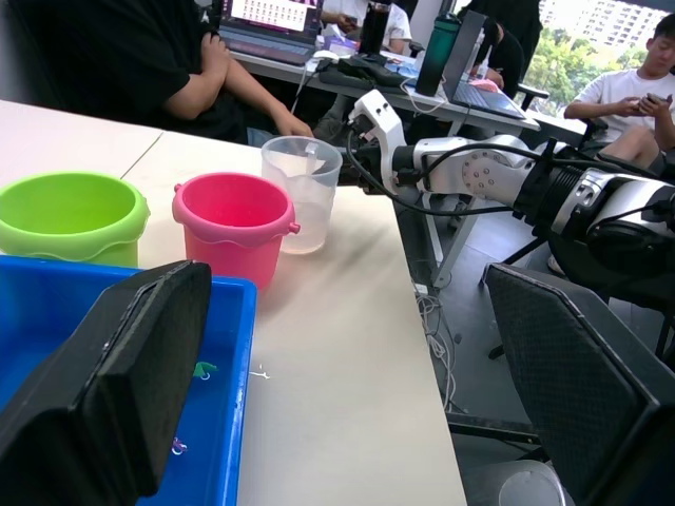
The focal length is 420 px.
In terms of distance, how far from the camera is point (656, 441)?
0.182ft

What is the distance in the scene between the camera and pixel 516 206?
1.265 feet

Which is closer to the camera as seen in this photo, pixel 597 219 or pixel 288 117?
pixel 597 219

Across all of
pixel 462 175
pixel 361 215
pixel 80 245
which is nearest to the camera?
pixel 80 245

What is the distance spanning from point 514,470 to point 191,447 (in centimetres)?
28.2

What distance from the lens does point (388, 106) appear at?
44.8 centimetres

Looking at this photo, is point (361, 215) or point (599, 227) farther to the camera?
point (361, 215)

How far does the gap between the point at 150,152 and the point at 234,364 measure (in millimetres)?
468

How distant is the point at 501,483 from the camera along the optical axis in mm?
354

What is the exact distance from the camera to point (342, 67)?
101.5cm

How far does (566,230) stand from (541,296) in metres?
0.326

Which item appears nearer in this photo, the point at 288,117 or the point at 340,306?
the point at 340,306

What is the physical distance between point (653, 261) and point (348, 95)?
83.9cm

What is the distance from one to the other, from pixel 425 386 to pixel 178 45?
0.871m

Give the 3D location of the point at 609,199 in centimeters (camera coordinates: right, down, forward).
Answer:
(22.3, -4.3, 33.3)

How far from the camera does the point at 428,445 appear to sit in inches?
12.40

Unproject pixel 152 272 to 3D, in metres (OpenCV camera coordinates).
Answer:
(-0.035, 0.004, 0.079)

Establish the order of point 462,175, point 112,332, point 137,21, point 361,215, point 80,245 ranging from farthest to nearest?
point 137,21, point 361,215, point 462,175, point 80,245, point 112,332

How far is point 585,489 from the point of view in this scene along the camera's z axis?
66mm

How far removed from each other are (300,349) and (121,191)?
204 millimetres

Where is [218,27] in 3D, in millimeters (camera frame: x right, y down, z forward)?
(-313, -600, 1096)

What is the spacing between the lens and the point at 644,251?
1.015 feet

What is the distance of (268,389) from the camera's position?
317mm
